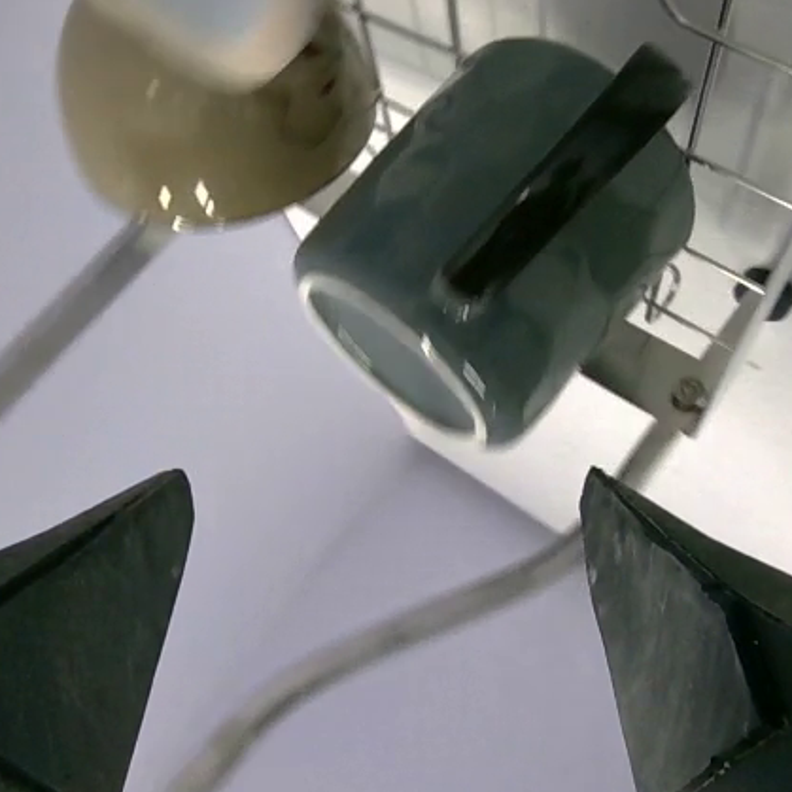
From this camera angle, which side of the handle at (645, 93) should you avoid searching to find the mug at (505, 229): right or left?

right

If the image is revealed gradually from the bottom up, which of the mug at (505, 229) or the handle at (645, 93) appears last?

the handle

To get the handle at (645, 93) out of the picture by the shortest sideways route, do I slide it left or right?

right

